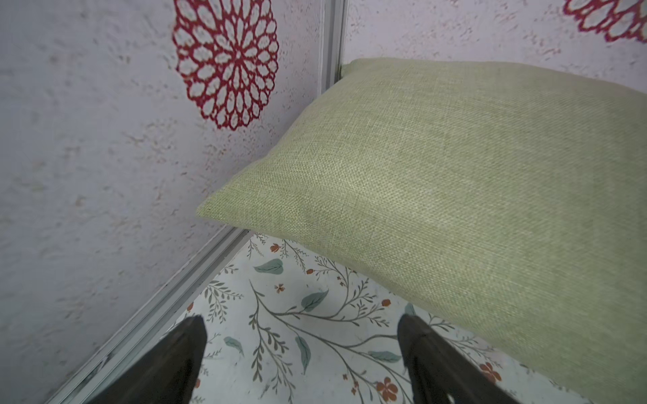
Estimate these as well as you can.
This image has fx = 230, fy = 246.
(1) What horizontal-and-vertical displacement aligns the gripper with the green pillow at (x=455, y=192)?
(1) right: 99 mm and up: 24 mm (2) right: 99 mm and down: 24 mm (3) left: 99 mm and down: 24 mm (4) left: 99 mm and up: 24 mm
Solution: 1
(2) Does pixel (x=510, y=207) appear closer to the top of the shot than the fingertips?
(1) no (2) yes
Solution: 2
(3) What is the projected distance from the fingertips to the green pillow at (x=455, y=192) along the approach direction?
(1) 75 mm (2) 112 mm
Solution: 1
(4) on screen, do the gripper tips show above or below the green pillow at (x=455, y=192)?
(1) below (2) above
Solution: 1
